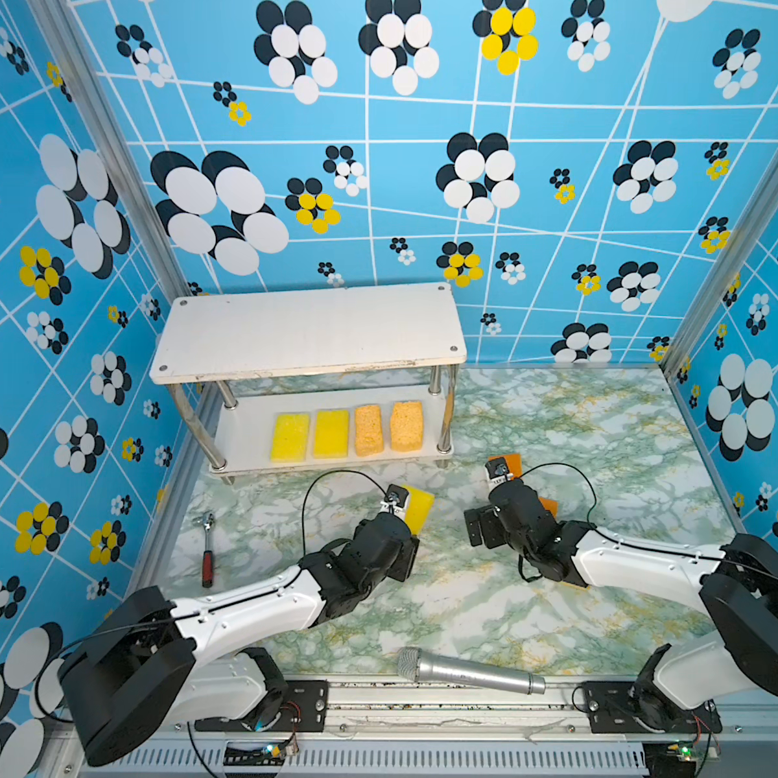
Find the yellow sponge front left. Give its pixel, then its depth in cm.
(330, 426), 101.7 cm
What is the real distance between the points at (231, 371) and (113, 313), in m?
0.314
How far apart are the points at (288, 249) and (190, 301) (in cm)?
26.0
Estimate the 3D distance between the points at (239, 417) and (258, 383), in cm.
14.9
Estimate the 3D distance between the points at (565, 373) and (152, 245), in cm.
98.1
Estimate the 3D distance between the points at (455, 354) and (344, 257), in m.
0.425
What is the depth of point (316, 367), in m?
0.747
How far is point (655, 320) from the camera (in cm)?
115.9
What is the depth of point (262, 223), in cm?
97.3
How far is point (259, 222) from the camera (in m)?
0.974
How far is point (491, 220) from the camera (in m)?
0.969
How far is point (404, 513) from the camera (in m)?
0.773
